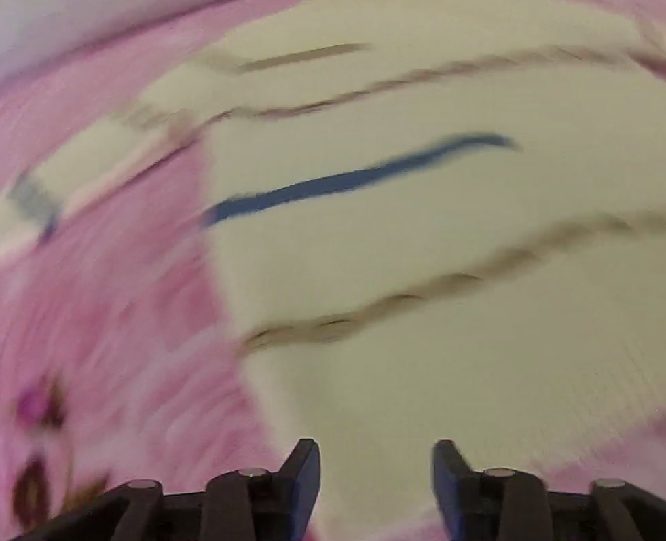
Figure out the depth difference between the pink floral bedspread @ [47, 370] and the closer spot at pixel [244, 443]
roughly 4.7 centimeters
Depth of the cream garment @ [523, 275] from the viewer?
roughly 25.8 centimeters
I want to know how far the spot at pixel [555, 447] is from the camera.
roughly 19.7 centimeters
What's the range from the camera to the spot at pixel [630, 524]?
roughly 6.8 centimeters
